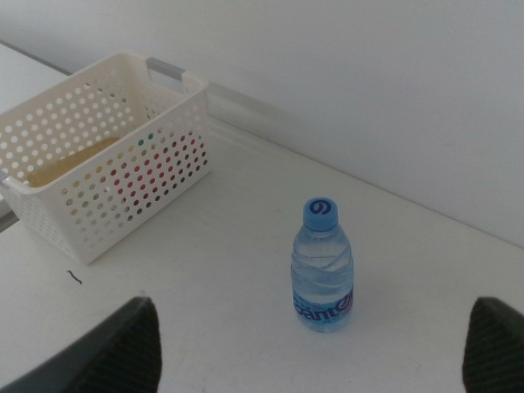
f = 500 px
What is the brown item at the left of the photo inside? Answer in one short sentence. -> The brown item is inside a white plastic basket with holes in its sides.
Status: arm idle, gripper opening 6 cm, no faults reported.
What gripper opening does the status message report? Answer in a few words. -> 6 cm
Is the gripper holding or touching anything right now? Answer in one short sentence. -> No, the gripper is not holding or touching anything.
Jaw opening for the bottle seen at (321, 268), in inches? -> 2.3
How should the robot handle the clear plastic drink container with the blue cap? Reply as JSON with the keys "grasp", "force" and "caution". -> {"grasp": "close the fingers around the sides of the body", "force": "gentle", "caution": "keep it upright and avoid crushing the thin plastic"}
